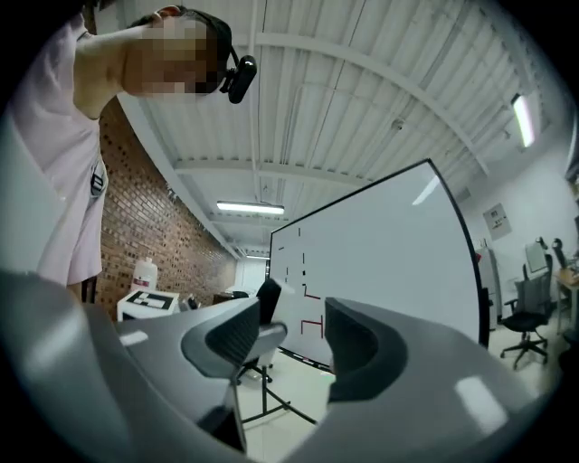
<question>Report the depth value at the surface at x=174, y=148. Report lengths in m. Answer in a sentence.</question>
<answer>The surface at x=174, y=148 sits about 1.53 meters away.</answer>
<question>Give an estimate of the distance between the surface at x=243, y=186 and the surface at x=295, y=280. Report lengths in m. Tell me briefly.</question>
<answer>Somewhere around 2.16 meters.</answer>
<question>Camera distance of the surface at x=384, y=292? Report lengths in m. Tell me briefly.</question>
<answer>Looks like 0.46 meters.</answer>
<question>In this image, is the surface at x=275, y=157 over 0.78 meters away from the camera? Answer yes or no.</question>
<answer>yes</answer>
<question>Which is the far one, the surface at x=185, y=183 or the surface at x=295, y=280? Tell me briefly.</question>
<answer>The surface at x=185, y=183.</answer>
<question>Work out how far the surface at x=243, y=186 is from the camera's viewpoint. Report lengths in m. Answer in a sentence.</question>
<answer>The surface at x=243, y=186 sits about 2.43 meters away.</answer>
